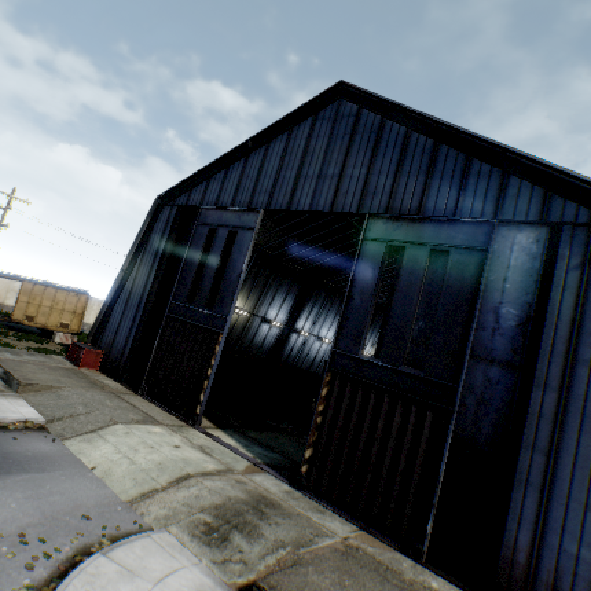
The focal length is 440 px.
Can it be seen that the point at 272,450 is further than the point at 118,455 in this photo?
Yes

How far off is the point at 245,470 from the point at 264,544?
4.90 m

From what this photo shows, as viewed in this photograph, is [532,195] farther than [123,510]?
Yes

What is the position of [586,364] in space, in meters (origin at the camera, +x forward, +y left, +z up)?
(12.93, -7.68, -1.76)

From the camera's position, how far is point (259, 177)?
2186cm

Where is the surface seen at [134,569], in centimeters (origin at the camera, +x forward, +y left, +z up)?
(940, 341, -566)

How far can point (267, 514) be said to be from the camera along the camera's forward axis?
13.3 m

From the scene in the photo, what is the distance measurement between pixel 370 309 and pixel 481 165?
633 centimetres

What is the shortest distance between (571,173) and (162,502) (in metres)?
15.3

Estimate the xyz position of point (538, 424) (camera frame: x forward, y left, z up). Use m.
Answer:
(13.23, -6.53, -3.42)

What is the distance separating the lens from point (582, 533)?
1226cm

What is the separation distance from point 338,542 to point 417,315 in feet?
24.1

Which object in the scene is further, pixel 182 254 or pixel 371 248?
pixel 182 254

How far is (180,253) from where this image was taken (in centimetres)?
2470

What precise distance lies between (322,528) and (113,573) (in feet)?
21.5

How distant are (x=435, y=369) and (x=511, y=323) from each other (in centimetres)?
265

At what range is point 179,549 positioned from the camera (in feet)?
35.5

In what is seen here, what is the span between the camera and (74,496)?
11.8m

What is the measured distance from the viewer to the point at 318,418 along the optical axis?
16763mm

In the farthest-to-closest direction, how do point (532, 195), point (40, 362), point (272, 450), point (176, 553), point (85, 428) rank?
point (40, 362) > point (272, 450) > point (85, 428) > point (532, 195) > point (176, 553)

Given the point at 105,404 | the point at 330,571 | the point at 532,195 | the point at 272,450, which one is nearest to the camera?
the point at 330,571

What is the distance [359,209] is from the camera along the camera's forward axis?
18.1 metres

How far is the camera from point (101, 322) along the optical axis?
26616 mm
